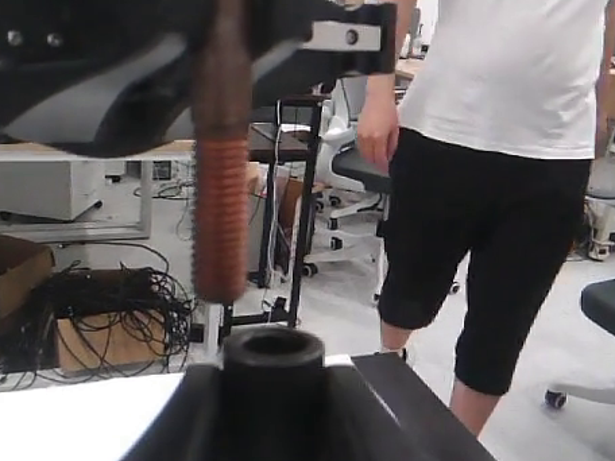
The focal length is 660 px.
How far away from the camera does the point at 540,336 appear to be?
255.2 centimetres

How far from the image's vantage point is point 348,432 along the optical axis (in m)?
0.09

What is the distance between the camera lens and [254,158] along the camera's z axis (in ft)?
7.00

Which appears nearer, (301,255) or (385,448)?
(385,448)

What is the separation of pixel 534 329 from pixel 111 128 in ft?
8.71

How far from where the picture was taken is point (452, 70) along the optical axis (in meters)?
1.27

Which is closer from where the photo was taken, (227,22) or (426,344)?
(227,22)

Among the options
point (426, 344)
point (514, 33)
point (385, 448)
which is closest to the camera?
point (385, 448)

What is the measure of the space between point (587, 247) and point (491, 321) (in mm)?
2205

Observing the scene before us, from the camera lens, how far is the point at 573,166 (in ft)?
4.31

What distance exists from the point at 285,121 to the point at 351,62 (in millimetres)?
2140

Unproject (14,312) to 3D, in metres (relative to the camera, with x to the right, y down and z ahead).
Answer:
(-0.918, 0.255, 2.024)

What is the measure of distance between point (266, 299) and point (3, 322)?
0.95 meters

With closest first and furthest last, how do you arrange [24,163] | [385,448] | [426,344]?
[385,448] → [426,344] → [24,163]

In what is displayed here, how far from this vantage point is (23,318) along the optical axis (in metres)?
2.00

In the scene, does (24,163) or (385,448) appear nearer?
(385,448)

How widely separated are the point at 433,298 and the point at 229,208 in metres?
1.43

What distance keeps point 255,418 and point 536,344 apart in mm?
2564

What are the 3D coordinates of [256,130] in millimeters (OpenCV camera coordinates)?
(-175, -347, 2267)

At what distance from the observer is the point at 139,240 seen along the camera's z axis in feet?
9.83

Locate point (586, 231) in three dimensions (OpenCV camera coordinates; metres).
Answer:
(1.382, 0.004, 3.377)

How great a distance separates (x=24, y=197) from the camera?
3013 millimetres

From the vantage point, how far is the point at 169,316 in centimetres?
208.1
